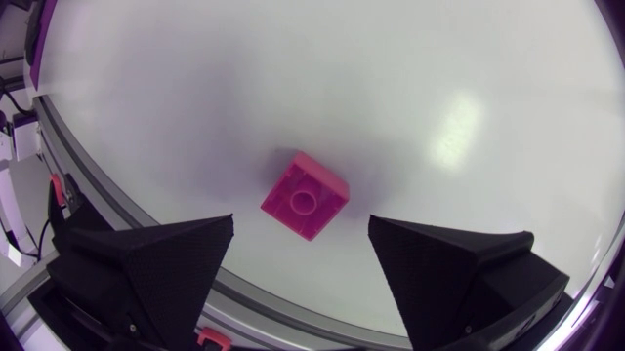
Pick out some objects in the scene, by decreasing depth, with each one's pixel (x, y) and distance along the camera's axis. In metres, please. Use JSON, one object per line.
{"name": "red clamp", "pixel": [206, 333], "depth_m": 0.132}
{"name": "pink plastic block", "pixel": [306, 198], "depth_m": 0.113}

